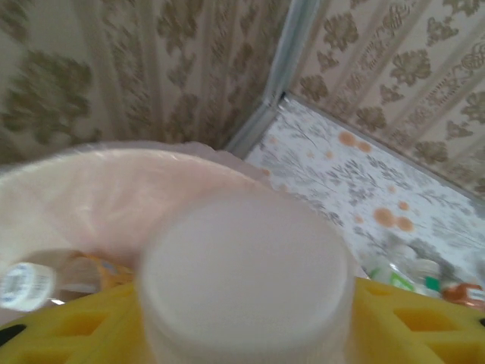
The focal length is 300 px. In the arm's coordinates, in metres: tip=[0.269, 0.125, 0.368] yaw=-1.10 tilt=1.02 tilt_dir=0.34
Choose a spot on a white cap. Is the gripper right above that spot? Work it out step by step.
White cap: pixel (27, 284)
Where the gripper would land: (199, 347)
Offset right in the image ≈ -0.126 m
Offset up in the image ≈ 0.026 m
Image right, in the arm's axes = (cos(yaw), sin(yaw)) = (cos(-1.10), sin(-1.10)) = (0.454, -0.891)
Image up, in the arm's axes = (-sin(yaw), cos(yaw)) = (0.891, 0.454)
Move = offset right × image right + offset up × image up = -0.126 × (0.454, -0.891) + 0.026 × (0.891, 0.454) = (-0.034, 0.124) m
Target = tip + move = (0.269, 0.125) + (-0.034, 0.124) = (0.235, 0.249) m
Distance to move = √((-0.034)² + 0.124²) = 0.129 m
Lined up (within 0.02 m)? 0.129 ≥ 0.02, so no
